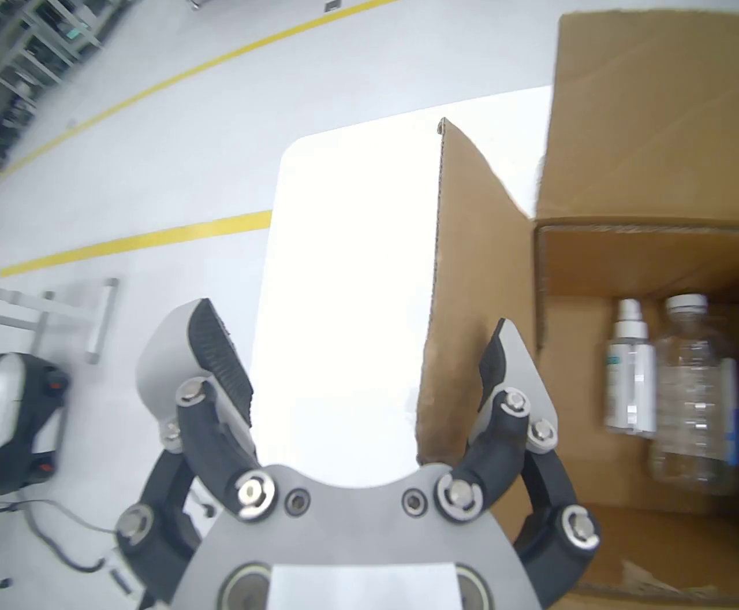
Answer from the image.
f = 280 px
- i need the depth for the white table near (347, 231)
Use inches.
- Looks like 16.8 inches.
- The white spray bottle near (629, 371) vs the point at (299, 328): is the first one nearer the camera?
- Yes
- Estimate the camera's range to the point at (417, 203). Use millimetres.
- The depth is 403 millimetres.
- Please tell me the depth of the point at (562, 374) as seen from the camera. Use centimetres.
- I'd estimate 29.1 centimetres.
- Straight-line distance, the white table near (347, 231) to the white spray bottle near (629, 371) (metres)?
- approx 0.377 metres
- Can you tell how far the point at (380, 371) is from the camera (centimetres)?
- Approximately 35.4 centimetres.
